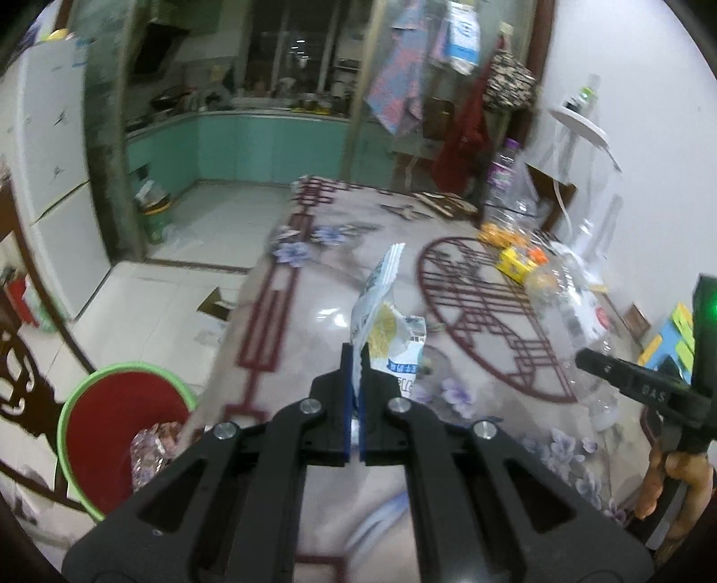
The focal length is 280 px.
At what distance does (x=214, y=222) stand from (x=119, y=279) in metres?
0.84

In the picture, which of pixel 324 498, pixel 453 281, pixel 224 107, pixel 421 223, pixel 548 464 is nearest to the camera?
pixel 324 498

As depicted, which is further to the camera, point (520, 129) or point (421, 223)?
point (520, 129)

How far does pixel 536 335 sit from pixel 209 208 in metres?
2.31

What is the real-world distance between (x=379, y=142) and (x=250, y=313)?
3.495 feet

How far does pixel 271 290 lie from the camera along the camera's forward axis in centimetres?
34.5

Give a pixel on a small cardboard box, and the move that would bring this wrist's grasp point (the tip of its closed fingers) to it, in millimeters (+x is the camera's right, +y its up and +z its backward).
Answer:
(215,305), offset (-570, -61, -876)

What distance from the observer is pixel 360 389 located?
93 millimetres

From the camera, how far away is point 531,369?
12.34 inches

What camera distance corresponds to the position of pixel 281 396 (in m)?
0.23

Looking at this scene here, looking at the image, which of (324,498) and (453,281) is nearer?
(324,498)

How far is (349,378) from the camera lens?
0.10 m

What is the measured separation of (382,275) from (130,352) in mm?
1340

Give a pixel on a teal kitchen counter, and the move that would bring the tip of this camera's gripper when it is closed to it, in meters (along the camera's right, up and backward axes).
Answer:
[269,144], offset (-0.814, 1.309, -2.115)

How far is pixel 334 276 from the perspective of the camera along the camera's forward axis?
0.39 meters

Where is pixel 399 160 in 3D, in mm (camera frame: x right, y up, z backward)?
(199, 564, -1193)

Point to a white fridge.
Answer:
[49, 180]

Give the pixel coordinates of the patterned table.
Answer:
[314,278]

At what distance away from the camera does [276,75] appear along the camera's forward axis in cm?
225.7

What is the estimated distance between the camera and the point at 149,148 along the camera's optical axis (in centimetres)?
136.3

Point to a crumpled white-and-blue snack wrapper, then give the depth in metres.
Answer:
[390,323], 0.138 metres

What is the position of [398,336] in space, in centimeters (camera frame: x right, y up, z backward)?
(2.1, -2.8, -13.8)
